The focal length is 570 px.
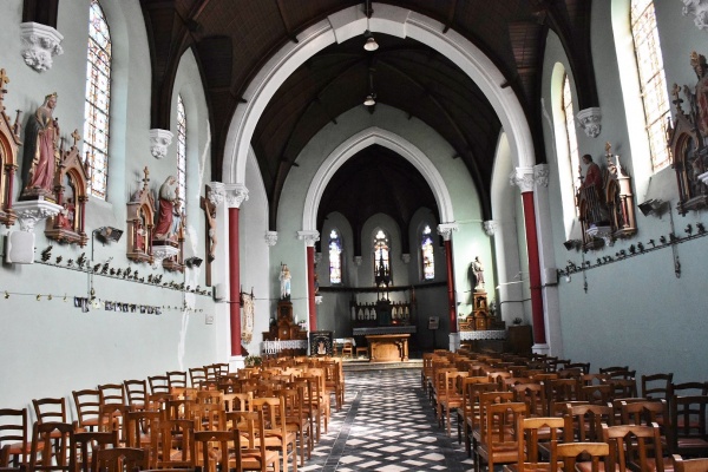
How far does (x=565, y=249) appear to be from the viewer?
44.8ft

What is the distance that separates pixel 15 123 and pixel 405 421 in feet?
25.0

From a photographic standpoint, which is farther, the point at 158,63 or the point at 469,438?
the point at 158,63

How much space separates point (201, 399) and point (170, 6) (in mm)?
8584

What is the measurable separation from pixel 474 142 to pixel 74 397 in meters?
17.3

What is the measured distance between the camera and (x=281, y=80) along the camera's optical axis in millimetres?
16172

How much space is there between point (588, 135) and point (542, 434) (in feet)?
24.7

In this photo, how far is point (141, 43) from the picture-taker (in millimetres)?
11414

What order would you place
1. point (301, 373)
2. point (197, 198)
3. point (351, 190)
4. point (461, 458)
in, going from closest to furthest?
point (461, 458) → point (301, 373) → point (197, 198) → point (351, 190)

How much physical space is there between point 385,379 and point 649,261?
10.1 metres

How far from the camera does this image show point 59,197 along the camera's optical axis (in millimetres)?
7789

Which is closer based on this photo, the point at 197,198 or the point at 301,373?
the point at 301,373

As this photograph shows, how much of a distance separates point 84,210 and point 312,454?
4.91m

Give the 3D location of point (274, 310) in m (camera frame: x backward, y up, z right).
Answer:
(-22.08, -2.89, -3.07)

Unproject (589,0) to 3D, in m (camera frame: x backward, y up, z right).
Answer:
(-11.09, 4.56, 4.56)

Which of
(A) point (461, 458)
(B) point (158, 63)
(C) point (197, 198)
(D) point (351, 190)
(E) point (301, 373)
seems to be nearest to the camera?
(A) point (461, 458)

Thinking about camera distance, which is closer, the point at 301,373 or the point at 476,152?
the point at 301,373

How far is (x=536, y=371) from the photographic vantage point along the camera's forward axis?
342 inches

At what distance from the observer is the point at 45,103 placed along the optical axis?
25.0 feet

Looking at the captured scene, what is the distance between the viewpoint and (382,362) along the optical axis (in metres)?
22.1

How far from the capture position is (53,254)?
7.92 m

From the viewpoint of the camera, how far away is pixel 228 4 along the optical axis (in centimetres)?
1357

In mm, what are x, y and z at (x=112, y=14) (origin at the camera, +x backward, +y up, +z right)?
(-10633, 4112, -4485)
